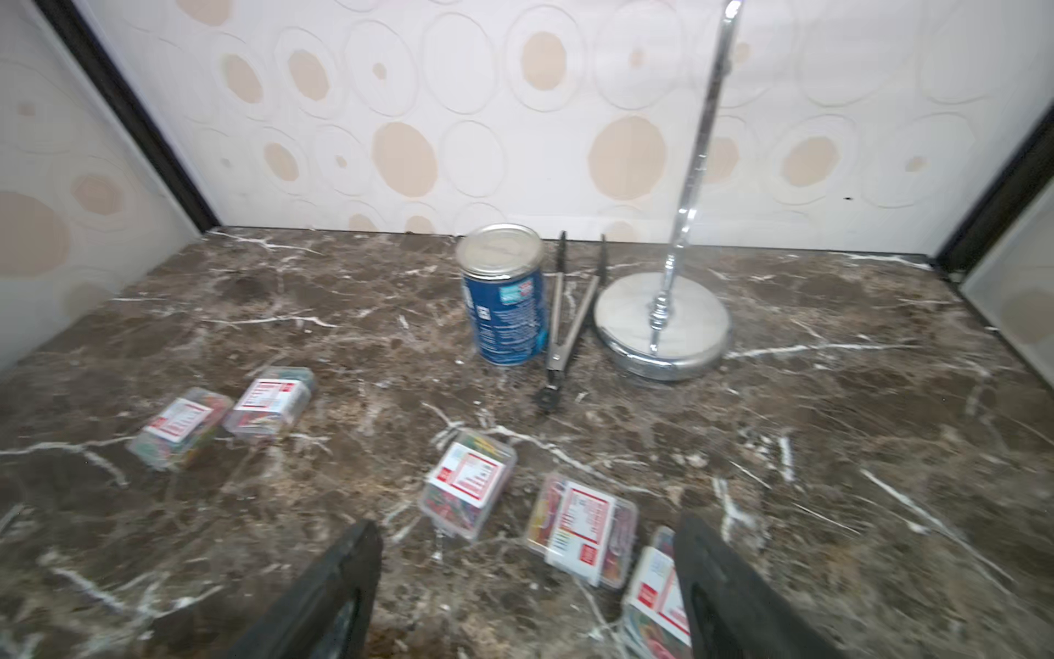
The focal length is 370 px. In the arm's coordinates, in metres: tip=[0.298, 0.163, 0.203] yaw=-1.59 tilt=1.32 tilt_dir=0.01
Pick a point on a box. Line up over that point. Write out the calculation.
Box: at (583, 523)
Spot straight below the gripper: below the image
Gap right in the image ≈ 0.025 m
Gap up in the image ≈ 0.072 m
Image right, in the arm's axes = (cos(yaw), sin(yaw)) = (cos(-1.59), sin(-1.59)) = (-0.019, -1.000)
Image up, in the arm's axes = (-sin(yaw), cos(yaw)) = (1.000, -0.019)
Move = gap right × image right + gap up × image up = 0.025 × (-0.019, -1.000) + 0.072 × (1.000, -0.019) = (0.072, -0.026) m
Target = tip + move = (0.298, 0.163) + (0.072, -0.026) = (0.370, 0.137) m
Distance to move = √(0.072² + (-0.026)²) = 0.077 m
Lined up already (within 0.02 m)? 0.077 ≥ 0.02, so no
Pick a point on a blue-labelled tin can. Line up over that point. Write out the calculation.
Blue-labelled tin can: at (499, 252)
Spot straight below the gripper: below the image
Gap right in the image ≈ -0.034 m
Gap up in the image ≈ 0.263 m
Image right, in the arm's axes = (cos(yaw), sin(yaw)) = (cos(-1.59), sin(-1.59)) = (-0.019, -1.000)
Image up, in the arm's axes = (-sin(yaw), cos(yaw)) = (1.000, -0.019)
Move = gap right × image right + gap up × image up = -0.034 × (-0.019, -1.000) + 0.263 × (1.000, -0.019) = (0.264, 0.029) m
Target = tip + move = (0.298, 0.163) + (0.264, 0.029) = (0.562, 0.192) m
Distance to move = √(0.264² + 0.029²) = 0.266 m
Lined up already (within 0.02 m)? 0.266 ≥ 0.02, so no
